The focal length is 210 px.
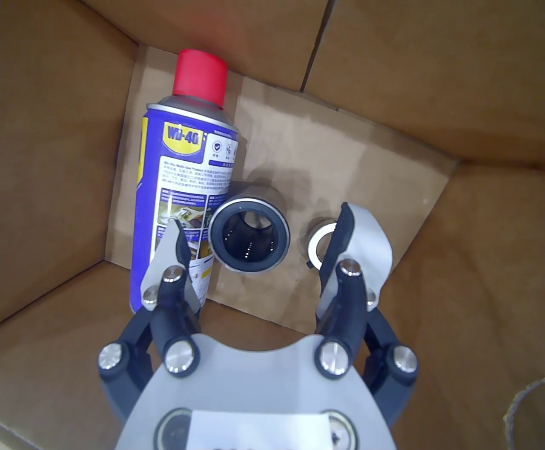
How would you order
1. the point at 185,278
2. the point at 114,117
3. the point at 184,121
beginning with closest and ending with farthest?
1. the point at 185,278
2. the point at 184,121
3. the point at 114,117

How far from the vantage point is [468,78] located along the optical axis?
0.227 feet

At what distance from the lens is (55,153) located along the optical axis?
13.0 centimetres

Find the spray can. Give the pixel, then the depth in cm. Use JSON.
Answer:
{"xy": [183, 179], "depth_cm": 12.1}

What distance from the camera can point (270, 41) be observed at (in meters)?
0.10

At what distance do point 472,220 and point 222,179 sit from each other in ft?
0.60

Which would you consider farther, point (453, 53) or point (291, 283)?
point (291, 283)

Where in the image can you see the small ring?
(316, 242)

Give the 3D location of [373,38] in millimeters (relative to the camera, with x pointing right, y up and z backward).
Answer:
(42, 70, -74)

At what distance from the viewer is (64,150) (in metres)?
0.13

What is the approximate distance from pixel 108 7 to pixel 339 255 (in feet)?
0.62

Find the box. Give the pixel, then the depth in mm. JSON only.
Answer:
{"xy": [384, 84], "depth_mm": 103}

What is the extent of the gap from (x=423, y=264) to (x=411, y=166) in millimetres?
84

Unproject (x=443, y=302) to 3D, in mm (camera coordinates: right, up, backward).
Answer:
(127, -61, -135)

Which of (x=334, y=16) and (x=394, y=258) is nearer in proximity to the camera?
(x=334, y=16)

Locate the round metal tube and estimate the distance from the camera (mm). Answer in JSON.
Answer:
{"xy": [250, 240], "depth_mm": 159}

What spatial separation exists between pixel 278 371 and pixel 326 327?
0.066ft

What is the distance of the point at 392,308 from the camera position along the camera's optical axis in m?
0.18

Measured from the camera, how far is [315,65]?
11.2cm

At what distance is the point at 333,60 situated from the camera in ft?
0.33

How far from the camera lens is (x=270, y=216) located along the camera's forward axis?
0.12 meters
